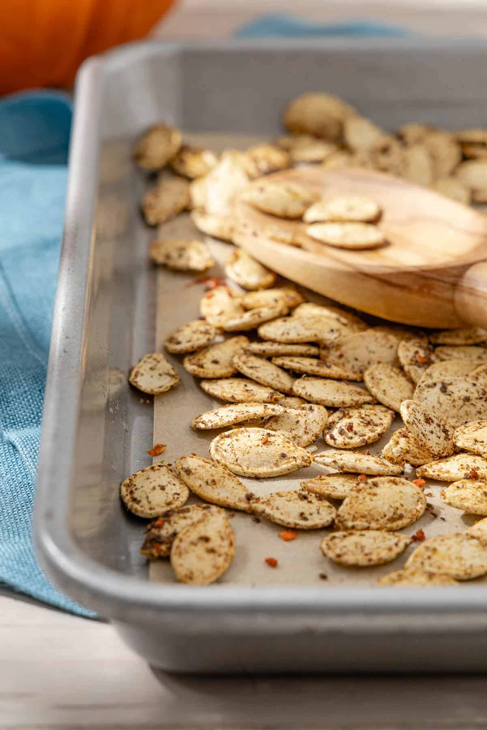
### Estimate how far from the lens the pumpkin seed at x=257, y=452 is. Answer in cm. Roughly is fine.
24 cm

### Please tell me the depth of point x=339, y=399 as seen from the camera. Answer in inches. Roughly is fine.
10 in

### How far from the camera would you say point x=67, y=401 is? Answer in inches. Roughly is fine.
9 in

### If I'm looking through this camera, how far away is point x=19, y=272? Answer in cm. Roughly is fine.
30 cm

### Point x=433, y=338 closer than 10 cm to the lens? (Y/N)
N

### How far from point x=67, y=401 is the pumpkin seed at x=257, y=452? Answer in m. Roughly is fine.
0.04 m

